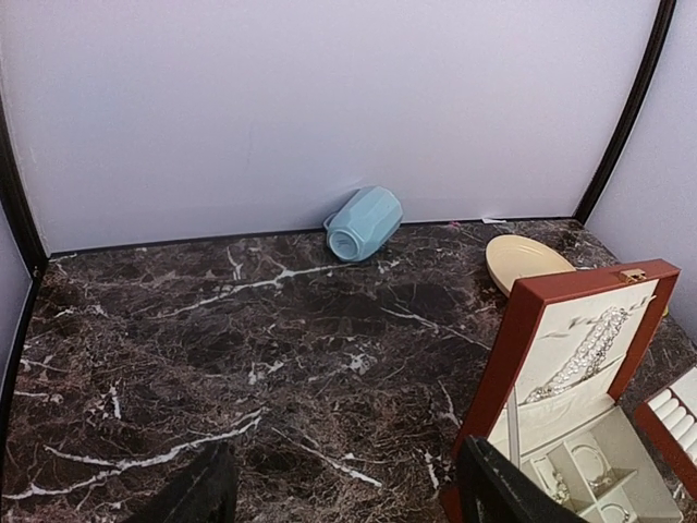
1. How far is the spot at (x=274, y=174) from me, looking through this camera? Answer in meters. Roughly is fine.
Close to 0.53 m.
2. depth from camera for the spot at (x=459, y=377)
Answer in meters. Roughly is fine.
0.41 m or so.
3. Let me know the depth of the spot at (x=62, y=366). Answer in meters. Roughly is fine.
The camera is 0.33 m from the spot at (x=62, y=366).
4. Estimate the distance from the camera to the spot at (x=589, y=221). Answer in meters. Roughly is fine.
The camera is 0.85 m from the spot at (x=589, y=221).
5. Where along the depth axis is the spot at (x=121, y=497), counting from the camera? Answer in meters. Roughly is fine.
Maybe 0.24 m.
